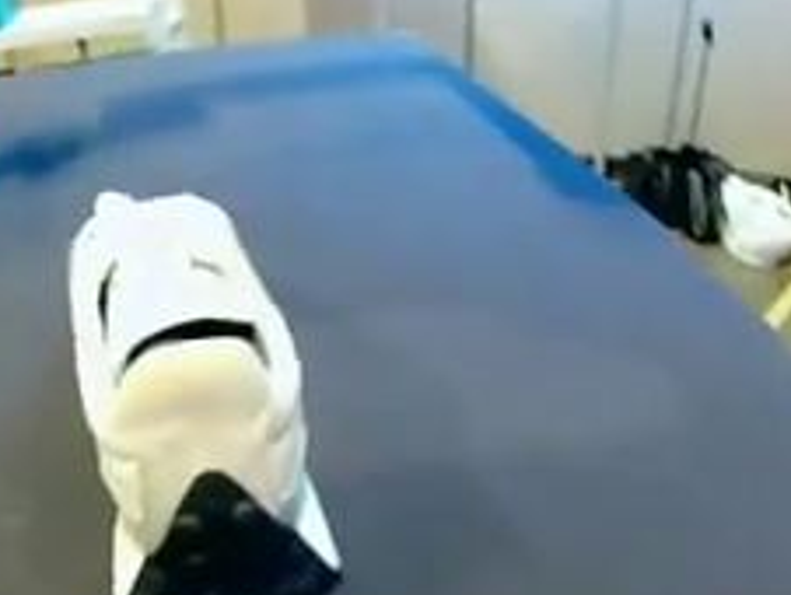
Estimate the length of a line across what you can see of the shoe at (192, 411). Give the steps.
Physical size ≈ 7.3 cm
Opposite edges: (92, 427), (300, 394)
Size in the image = √((300 - 92)² + (427 - 394)²) = 211 px
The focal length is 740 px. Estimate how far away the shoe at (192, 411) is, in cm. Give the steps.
Depth = focal length × physical size / size in the image = 740 × 7.3 / 211 = 25.6 cm
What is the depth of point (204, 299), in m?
0.271
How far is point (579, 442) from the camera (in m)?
0.366
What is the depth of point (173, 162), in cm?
69.0
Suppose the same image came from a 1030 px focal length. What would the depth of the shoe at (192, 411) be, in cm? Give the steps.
Depth = focal length × physical size / size in the image = 1030 × 7.3 / 211 = 35.6 cm
